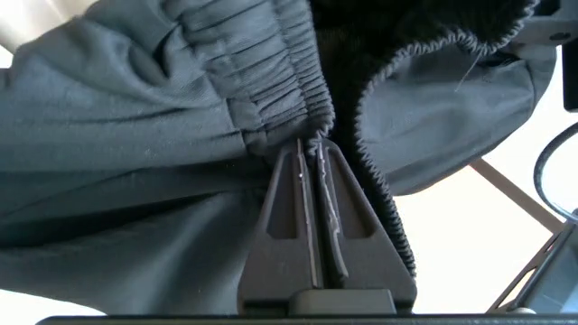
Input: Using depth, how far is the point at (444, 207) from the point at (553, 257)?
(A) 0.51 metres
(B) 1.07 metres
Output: B
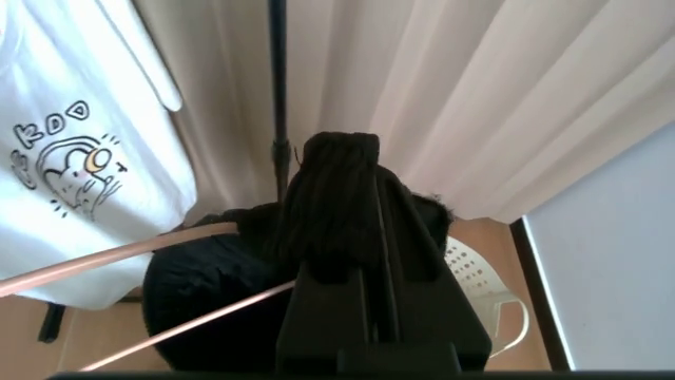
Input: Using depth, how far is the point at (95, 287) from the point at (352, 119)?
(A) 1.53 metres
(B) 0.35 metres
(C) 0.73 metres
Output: C
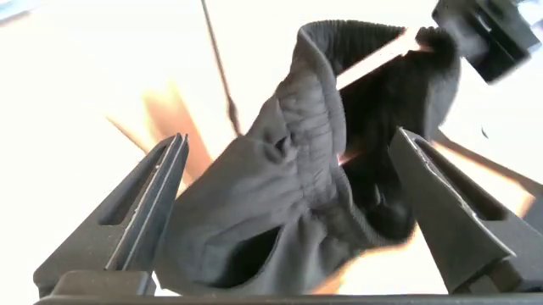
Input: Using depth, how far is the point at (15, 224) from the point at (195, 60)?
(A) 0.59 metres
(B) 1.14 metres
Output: A
